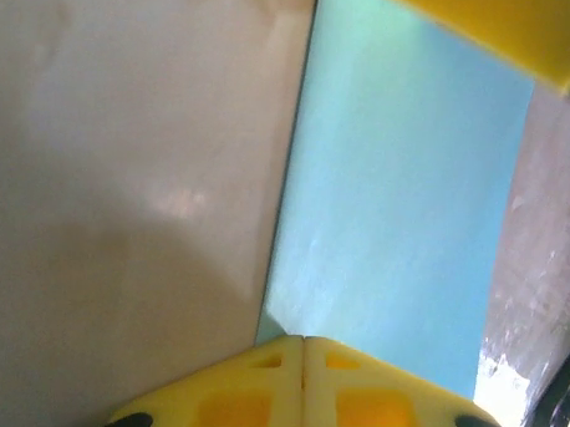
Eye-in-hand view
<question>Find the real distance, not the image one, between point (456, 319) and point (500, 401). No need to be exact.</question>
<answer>5 inches</answer>
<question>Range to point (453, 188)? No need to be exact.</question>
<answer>5 inches</answer>
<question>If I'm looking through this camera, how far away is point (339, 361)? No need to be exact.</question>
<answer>3 inches</answer>
